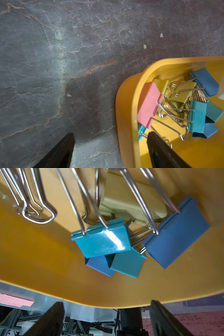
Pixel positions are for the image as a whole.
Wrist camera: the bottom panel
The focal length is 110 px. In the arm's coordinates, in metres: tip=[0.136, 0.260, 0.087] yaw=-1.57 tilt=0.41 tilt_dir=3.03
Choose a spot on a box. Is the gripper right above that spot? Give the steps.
Box: at (16, 259)
Spot straight below the gripper: (108, 257)
Error right in the picture ~ -0.087 m
Error up in the picture ~ 0.016 m
Picture right, in the arm's axes = (cos(yaw), sin(yaw)) = (cos(-1.57), sin(-1.57)) = (0.001, -1.000)
Picture up, in the arm's axes = (-sin(yaw), cos(yaw)) = (1.000, 0.001)
Move = error right * picture right + error up * picture up = -0.087 * (0.001, -1.000) + 0.016 * (1.000, 0.001) = (0.016, 0.087) m
Target = tip + move = (0.136, 0.260) + (0.016, 0.087) = (0.152, 0.347) m
Distance to move = sqrt(0.016**2 + 0.087**2) = 0.088 m
Lined up (within 0.02 m)? 0.088 >= 0.02, so no
